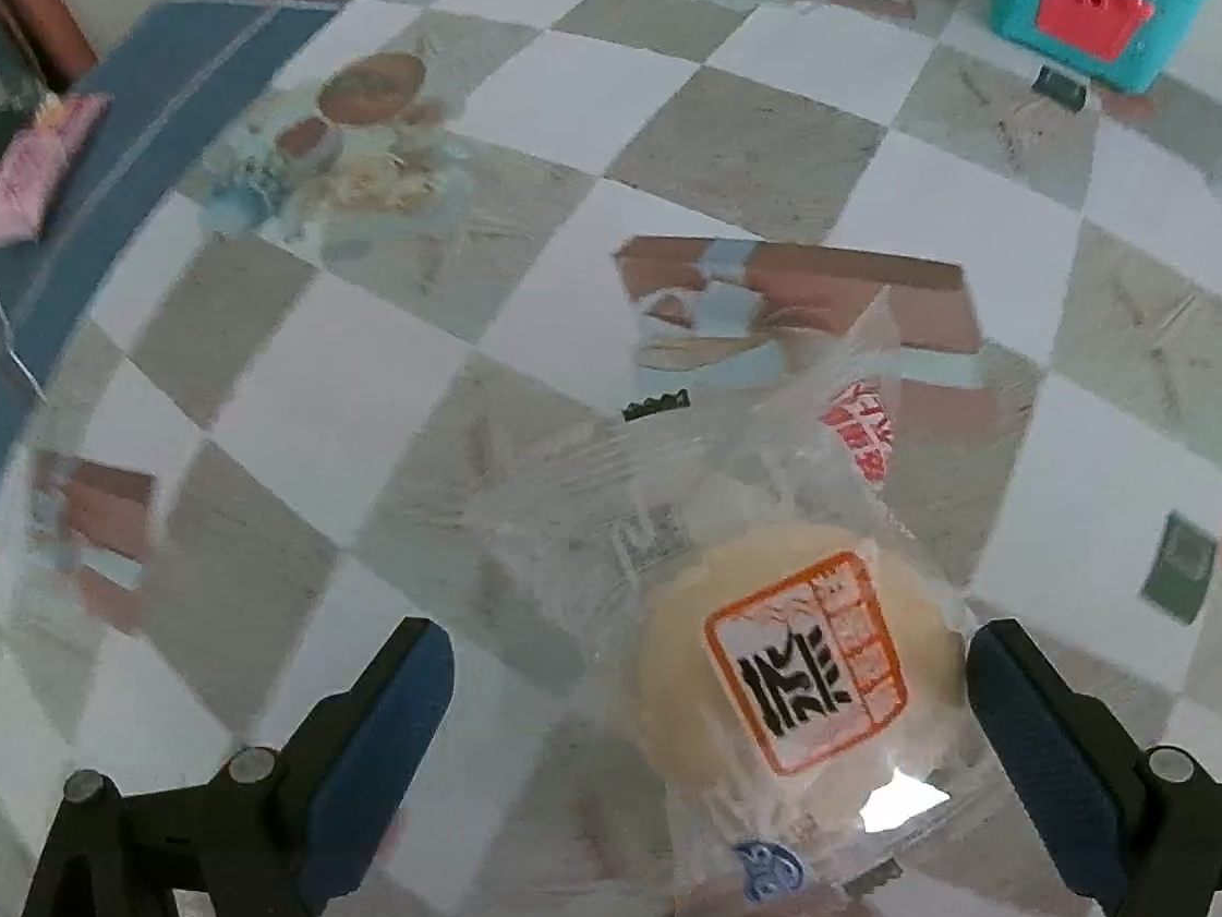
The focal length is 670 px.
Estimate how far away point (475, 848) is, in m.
0.12
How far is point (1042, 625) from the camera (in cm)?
13.5
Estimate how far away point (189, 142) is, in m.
0.21
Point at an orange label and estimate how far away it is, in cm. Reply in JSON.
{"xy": [808, 663], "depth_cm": 9.4}
